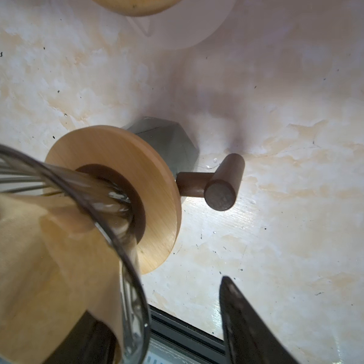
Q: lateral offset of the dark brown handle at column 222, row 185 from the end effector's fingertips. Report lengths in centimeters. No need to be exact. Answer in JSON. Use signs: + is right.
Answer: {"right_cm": 3}
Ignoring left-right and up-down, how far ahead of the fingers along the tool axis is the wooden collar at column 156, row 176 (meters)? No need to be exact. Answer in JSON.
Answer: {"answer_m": 0.04}
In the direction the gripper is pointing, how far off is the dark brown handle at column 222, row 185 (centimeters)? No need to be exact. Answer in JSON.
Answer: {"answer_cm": 4}
